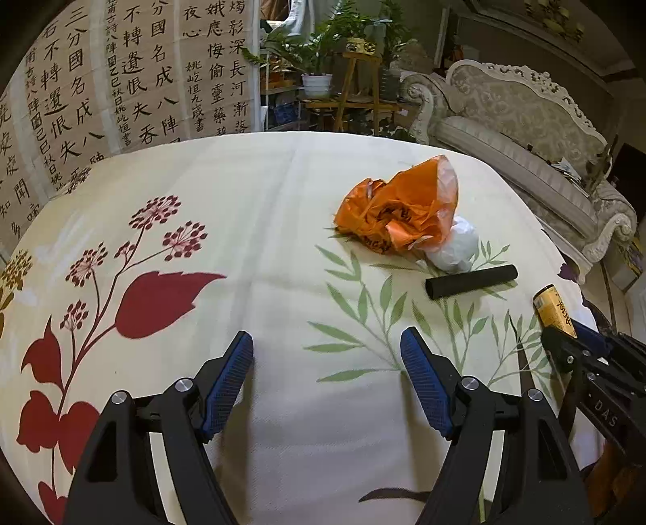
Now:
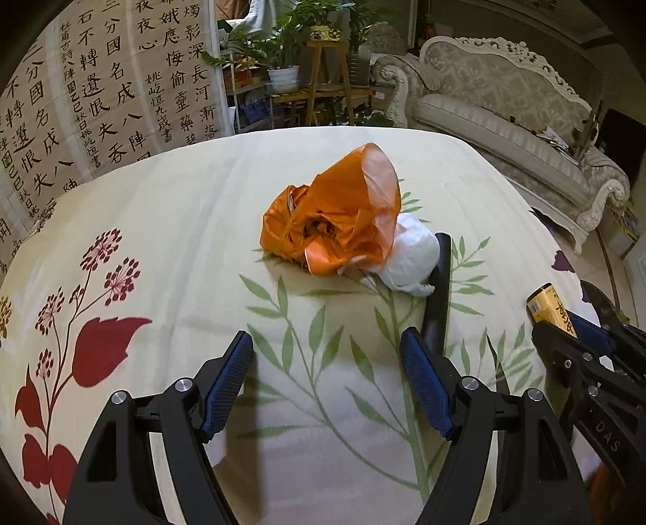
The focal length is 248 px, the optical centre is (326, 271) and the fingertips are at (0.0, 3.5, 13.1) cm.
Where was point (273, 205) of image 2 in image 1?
[354, 191]
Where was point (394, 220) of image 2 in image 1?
[452, 213]
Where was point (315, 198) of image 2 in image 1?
[396, 189]
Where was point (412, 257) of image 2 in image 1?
[461, 242]
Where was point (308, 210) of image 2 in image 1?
[388, 197]
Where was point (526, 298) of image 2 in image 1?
[533, 295]
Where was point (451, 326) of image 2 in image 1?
[482, 304]
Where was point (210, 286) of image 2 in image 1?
[287, 251]
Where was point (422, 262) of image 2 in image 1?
[467, 247]
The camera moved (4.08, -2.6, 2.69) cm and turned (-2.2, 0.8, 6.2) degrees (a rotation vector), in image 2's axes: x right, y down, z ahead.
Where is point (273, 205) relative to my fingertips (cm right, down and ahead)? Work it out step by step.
Match in image 1: (354, 191)
Lens distortion: small
Corrected for the turn = (354, 191) rotated by (2.2, -0.8, -6.2) degrees = (341, 178)
Parallax in x = 341 − 273 = 68 px
Pixels from centre = 341 − 326 = 15 px
Depth = (focal length × move right − pixels from centre × move ahead) / parallax = (248 × 4.08 − 15 × 2.69) / 68 = (1011.84 − 40.35) / 68 = 971.49 / 68 = 14.3 cm
Right of the camera ≈ -3.2 cm
Down from the camera ≈ -4.0 cm
Offset = (right, down, depth) − fingertips = (-3.2, -4.0, 14.3) − (0.0, 3.5, 13.1) = (-3.2, -7.5, 1.2) cm
Between the fingers? no
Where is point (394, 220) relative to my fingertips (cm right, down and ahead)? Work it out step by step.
Match in image 1: (452, 213)
Lens distortion: too large to triangulate
Depth by eye ≈ 11.3 cm
Right of the camera = (x − centre x) × depth / focal length = (394 − 326) × 11.3 / 248 = 3.1 cm
Down from the camera = (y − centre y) × depth / focal length = (220 − 271) × 11.3 / 248 = -2.3 cm
Offset = (right, down, depth) − fingertips = (3.1, -2.3, 11.3) − (0.0, 3.5, 13.1) = (3.1, -5.8, -1.8) cm
Between the fingers? no
